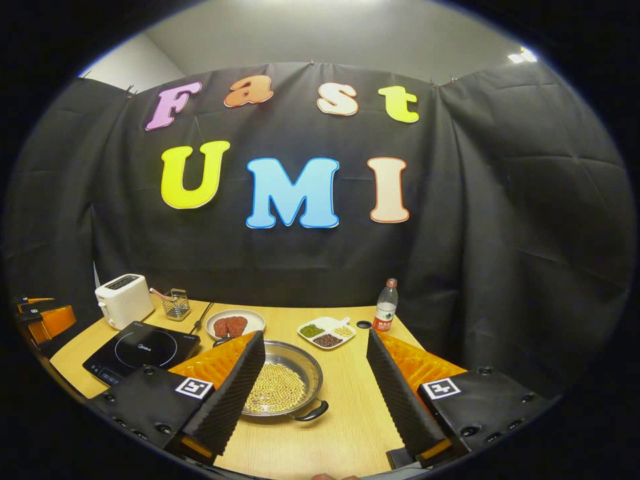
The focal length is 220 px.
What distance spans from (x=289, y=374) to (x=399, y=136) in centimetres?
104.8

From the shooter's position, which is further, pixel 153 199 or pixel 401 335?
pixel 153 199

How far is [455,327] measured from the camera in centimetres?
74.3

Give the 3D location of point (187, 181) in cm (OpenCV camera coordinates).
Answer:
(-54.4, -28.1, 73.1)

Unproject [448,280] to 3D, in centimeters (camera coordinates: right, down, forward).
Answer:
(57.6, 20.1, 82.0)

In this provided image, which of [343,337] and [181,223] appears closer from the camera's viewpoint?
[343,337]

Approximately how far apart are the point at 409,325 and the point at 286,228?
0.741m

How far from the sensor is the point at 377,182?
0.802 metres

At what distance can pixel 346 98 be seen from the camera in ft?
2.458

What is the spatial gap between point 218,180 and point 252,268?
0.419 meters

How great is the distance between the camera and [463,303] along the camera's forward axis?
0.701m

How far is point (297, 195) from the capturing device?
2.567ft

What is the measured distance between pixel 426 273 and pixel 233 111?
1.159 metres

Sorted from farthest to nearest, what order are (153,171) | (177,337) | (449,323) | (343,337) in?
(449,323), (153,171), (343,337), (177,337)

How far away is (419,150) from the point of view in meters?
0.801

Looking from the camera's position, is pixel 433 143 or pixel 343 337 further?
pixel 433 143

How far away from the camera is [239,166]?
746 millimetres

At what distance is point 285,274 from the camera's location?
82.0cm

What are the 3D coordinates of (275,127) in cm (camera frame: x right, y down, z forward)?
(-17.6, -51.4, 73.8)

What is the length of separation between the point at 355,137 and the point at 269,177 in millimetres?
392

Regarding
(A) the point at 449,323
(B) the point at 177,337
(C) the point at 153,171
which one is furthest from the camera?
(A) the point at 449,323

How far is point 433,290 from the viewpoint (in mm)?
837

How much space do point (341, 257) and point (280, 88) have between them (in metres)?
0.890
